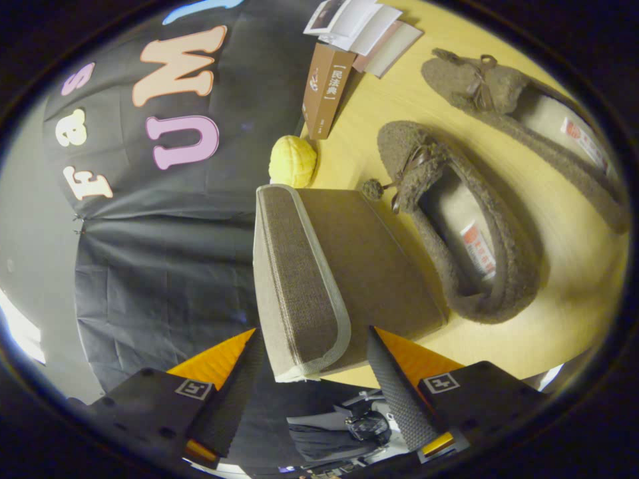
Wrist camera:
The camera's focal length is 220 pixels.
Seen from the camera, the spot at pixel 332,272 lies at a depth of 209mm.
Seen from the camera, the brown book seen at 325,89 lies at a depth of 330mm.
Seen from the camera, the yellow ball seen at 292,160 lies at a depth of 513mm.
